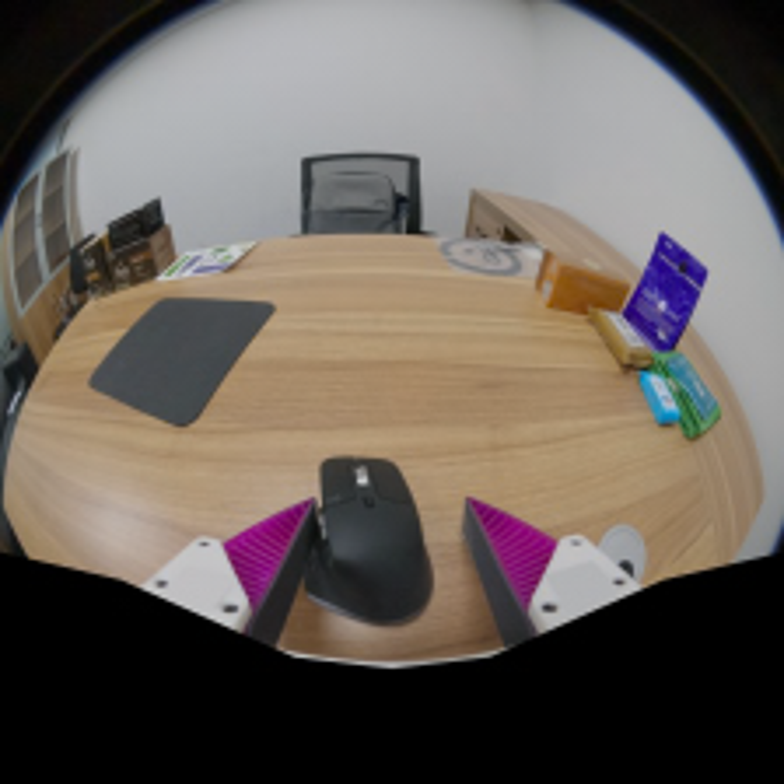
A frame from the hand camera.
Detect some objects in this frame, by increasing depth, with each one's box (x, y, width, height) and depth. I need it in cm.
black computer mouse: [304, 458, 126, 165], 14.2 cm
black mouse pad: [91, 298, 182, 129], 30.0 cm
brown small box: [588, 308, 66, 60], 34.2 cm
brown small box: [536, 252, 94, 63], 38.3 cm
black mesh office chair: [301, 154, 119, 80], 82.0 cm

